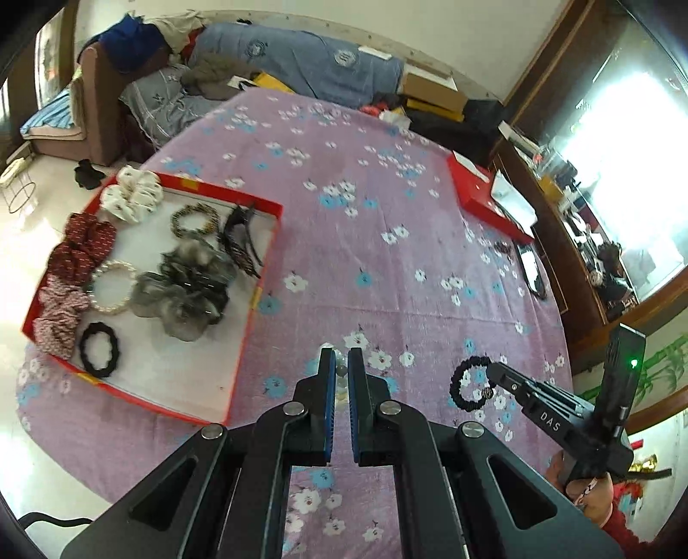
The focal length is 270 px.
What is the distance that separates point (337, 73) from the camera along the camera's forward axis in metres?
1.203

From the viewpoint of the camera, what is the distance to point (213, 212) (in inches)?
11.65

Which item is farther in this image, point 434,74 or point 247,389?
point 434,74

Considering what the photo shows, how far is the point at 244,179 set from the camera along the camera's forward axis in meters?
0.362

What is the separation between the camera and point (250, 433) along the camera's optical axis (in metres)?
0.070

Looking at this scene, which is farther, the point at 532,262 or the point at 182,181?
the point at 532,262

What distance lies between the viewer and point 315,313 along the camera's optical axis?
0.292m

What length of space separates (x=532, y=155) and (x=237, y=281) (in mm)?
1371

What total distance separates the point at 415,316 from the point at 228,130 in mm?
475

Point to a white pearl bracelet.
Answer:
(341, 371)

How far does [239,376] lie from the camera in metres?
0.229

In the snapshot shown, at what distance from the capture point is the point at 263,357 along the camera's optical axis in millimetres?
247

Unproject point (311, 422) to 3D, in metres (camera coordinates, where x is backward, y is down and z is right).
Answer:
(-0.077, 0.043, -0.010)

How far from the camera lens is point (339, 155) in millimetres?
476

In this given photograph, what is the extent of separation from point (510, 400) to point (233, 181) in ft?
1.756

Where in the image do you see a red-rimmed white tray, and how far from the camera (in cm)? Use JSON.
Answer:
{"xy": [252, 301], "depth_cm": 26.2}

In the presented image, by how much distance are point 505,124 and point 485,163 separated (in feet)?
0.925

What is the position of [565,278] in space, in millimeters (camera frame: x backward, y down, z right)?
(-587, -27, 673)
